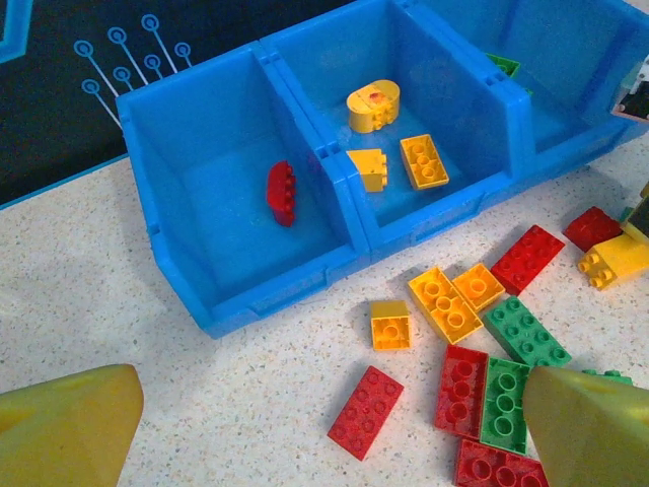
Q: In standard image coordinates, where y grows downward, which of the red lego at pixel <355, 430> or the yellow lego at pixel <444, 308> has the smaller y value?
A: The yellow lego
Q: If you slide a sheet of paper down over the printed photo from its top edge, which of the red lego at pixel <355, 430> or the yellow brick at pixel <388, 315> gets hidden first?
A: The yellow brick
